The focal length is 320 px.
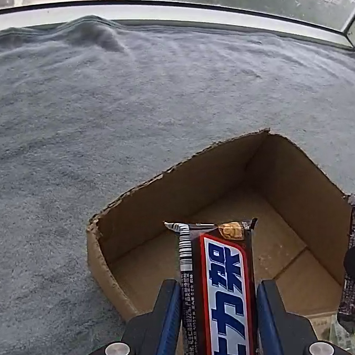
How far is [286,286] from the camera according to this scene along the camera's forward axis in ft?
0.755

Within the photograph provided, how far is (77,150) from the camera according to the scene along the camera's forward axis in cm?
27.2

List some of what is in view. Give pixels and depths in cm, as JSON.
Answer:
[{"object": "open cardboard box", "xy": [184, 183], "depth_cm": 21.4}, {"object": "brown chocolate bar", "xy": [221, 304], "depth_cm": 10.8}]

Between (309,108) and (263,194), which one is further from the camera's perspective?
(309,108)

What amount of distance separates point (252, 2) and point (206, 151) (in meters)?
0.448

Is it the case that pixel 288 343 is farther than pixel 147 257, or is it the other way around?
pixel 147 257

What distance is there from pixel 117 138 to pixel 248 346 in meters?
0.225

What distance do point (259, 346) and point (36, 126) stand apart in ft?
0.861

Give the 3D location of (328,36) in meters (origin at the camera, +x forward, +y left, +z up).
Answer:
(0.609, -0.318, 0.319)

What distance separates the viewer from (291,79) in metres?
0.451

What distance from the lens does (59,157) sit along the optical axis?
26.3 cm

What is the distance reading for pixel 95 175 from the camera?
0.852 feet

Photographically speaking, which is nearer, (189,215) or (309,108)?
(189,215)

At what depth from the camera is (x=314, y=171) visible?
235 millimetres

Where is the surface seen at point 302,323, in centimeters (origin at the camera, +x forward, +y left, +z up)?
(8.3, -3.6, -4.3)

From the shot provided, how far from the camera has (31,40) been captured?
1.194 feet

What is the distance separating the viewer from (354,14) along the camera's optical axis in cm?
60.8

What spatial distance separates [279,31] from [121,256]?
0.511 meters
